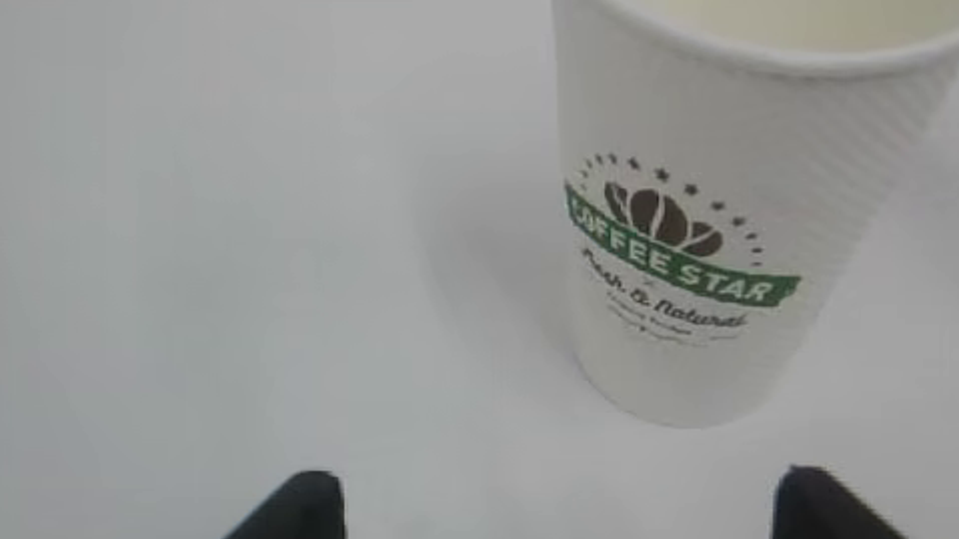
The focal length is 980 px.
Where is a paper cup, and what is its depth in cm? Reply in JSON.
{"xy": [751, 139], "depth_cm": 16.9}
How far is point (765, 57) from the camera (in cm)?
15.4
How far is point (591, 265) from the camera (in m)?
0.223
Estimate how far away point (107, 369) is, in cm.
24.8
